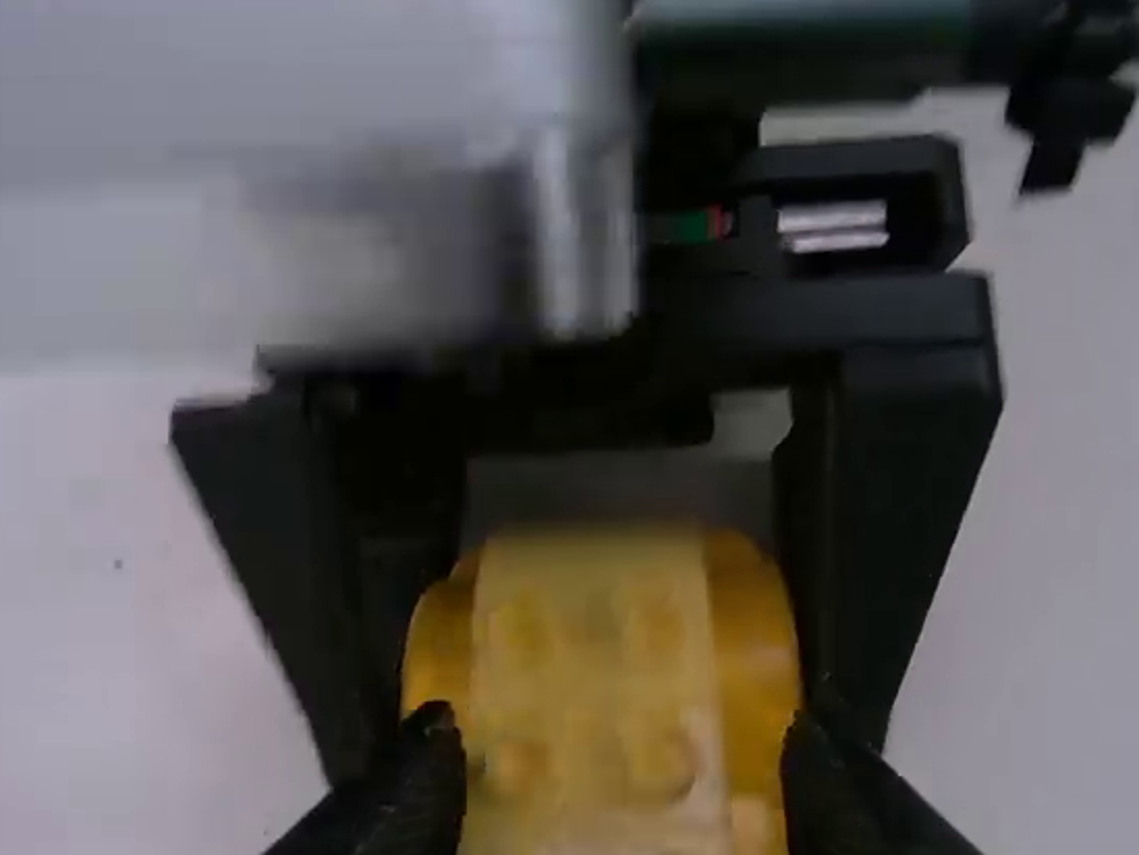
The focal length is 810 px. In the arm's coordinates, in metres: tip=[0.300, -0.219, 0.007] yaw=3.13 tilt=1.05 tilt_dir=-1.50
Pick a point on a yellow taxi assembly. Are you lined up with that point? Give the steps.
Yellow taxi assembly: pixel (596, 673)
Where the gripper would land if lowered vertically: (626, 754)
Error right in the picture ≈ -0.004 m
Error up in the picture ≈ 0.011 m
Picture right, in the arm's axes = (cos(yaw), sin(yaw)) = (cos(3.13), sin(3.13)) = (-1.000, 0.012)
Picture up, in the arm's axes = (-sin(yaw), cos(yaw)) = (-0.012, -1.000)
Move = error right × picture right + error up × picture up = -0.004 × (-1.000, 0.012) + 0.011 × (-0.012, -1.000) = (0.004, -0.011) m
Goal = tip + move = (0.300, -0.219) + (0.004, -0.011) = (0.304, -0.230) m
Length of the move = √(0.004² + (-0.011)²) = 0.012 m
Lined up (within 0.02 m)? 0.012 < 0.02, so yes
